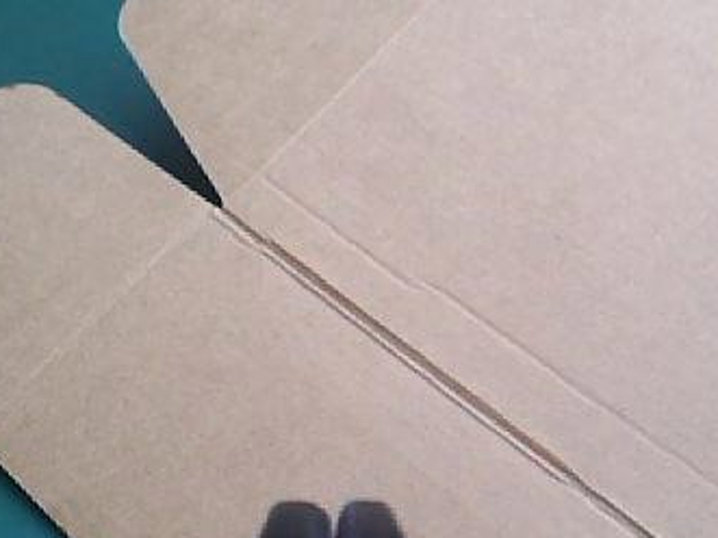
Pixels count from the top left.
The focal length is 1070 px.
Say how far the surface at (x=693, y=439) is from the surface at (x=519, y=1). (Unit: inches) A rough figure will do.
6
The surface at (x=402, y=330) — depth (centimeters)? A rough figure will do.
30
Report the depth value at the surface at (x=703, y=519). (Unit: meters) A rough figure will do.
0.26
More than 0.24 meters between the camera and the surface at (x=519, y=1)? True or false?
true
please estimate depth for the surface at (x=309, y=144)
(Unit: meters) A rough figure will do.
0.34
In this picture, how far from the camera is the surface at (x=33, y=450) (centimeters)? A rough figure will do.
30
